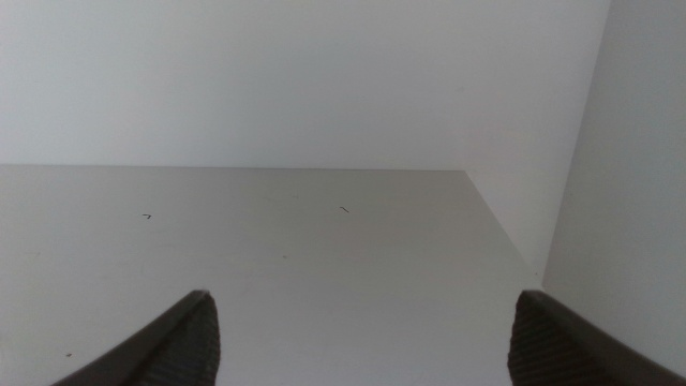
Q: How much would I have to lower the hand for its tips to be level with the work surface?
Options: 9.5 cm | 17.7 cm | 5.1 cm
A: 17.7 cm
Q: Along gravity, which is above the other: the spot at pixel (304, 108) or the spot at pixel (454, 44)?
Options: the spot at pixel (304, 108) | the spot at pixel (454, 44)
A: the spot at pixel (454, 44)
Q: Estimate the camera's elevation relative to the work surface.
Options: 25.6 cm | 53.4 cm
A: 25.6 cm
